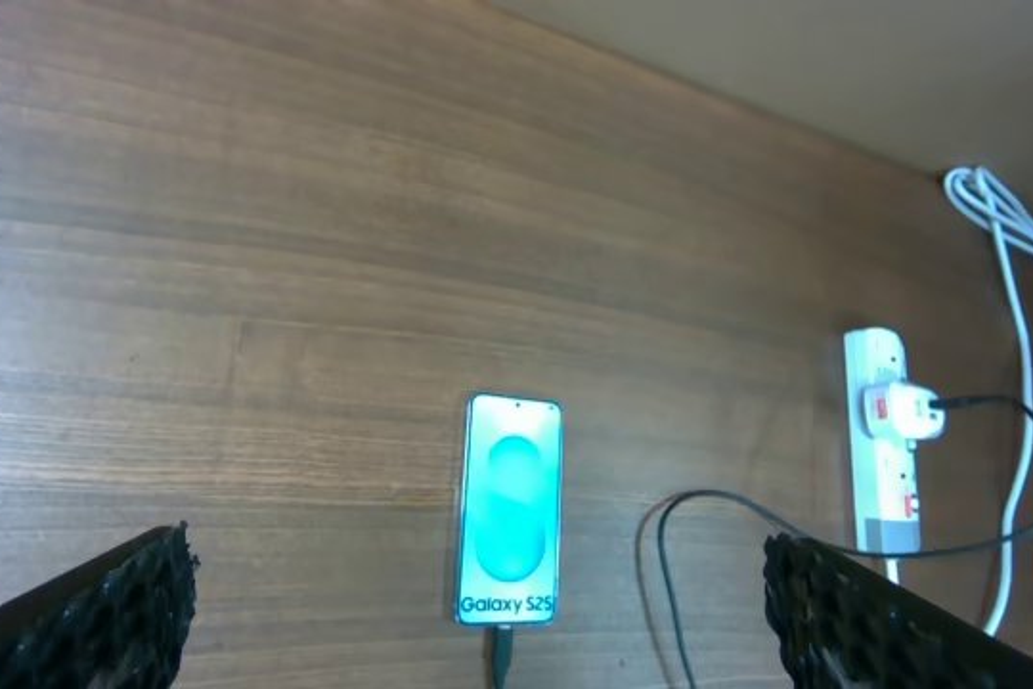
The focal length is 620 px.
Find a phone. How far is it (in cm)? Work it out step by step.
Pixel: (505, 586)
Opposite edges: (505, 622), (513, 396)
Span in the image = √((513 − 505)² + (622 − 396)²) = 226 px
Physical span ≈ 14.4 cm
Distance = focal length × physical span ÷ span in the image = 620 × 14.4 ÷ 226 = 39.5 cm
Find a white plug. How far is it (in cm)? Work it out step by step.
Pixel: (901, 418)
Opposite edges: (865, 412), (944, 412)
Span in the image = 944 − 865 = 79 px
Physical span ≈ 6.5 cm
Distance = focal length × physical span ÷ span in the image = 620 × 6.5 ÷ 79 = 51.0 cm
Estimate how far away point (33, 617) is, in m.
0.065
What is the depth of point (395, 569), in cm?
37.8
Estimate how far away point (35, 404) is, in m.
0.319
